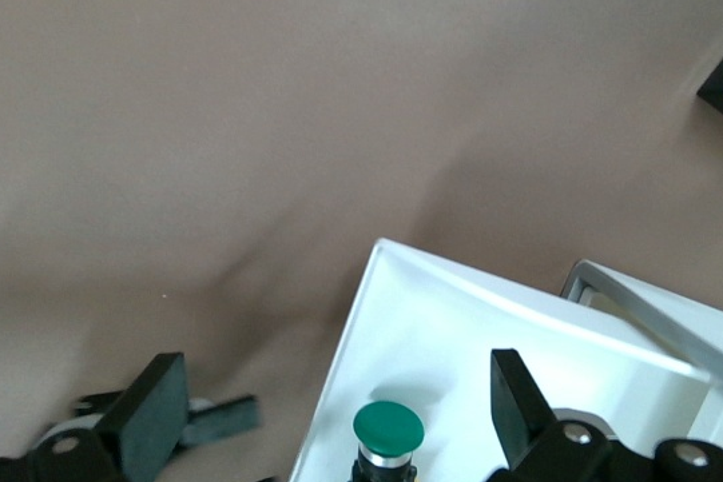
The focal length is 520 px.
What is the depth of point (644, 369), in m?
0.268
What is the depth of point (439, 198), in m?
0.364
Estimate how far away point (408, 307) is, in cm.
28.5
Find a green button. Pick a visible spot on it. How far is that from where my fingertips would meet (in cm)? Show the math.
Where the fingertips would meet: pixel (337, 359), depth ≈ 16.4 cm
Green button: pixel (388, 426), depth ≈ 27.2 cm
Forward = object depth - fingertip depth = 27.2 - 16.4 = 10.8 cm
Right of the fingertips ≈ 1.9 cm
Down from the fingertips ≈ 7.5 cm
Straight-line distance = √(forward² + right² + down²) = √(10.8² + 1.9² + 7.5²) = 13.3 cm
